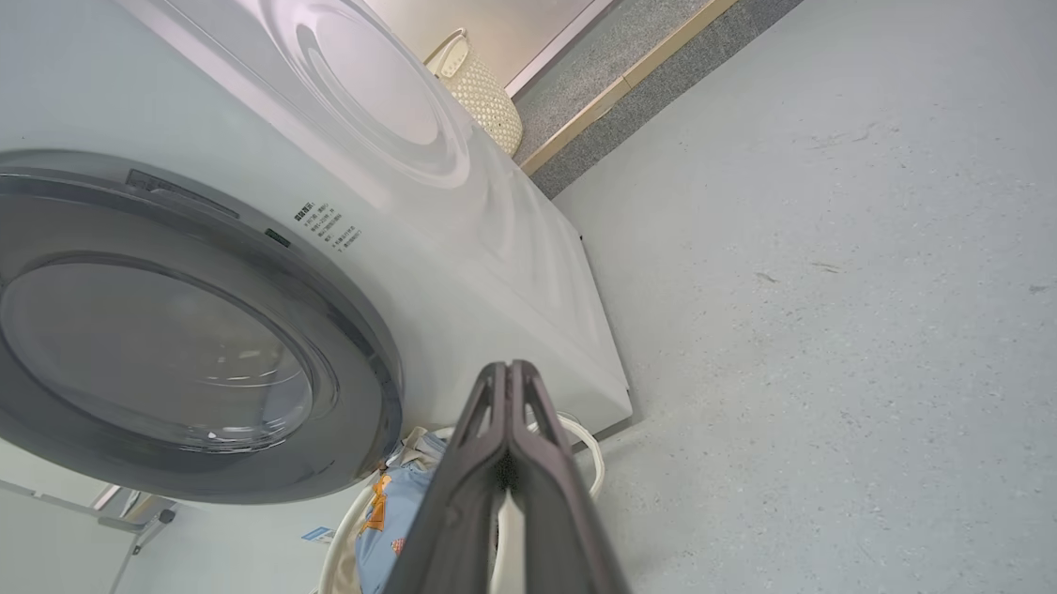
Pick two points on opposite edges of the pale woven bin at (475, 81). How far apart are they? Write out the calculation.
Real span ≈ 24.8 cm
Endpoints: (442, 44), (522, 134)
Span in the image = √((522 − 442)² + (134 − 44)²) = 120 px
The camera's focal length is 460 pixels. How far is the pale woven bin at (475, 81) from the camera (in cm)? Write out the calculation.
Depth = focal length × real span / span in the image = 460 × 24.8 / 120 = 95.1 cm
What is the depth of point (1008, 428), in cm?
36.4
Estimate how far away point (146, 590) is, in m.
1.730
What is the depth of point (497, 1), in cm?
112.0
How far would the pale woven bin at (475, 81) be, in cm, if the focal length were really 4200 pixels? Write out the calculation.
Depth = focal length × real span / span in the image = 4200 × 24.8 / 120 = 868.0 cm
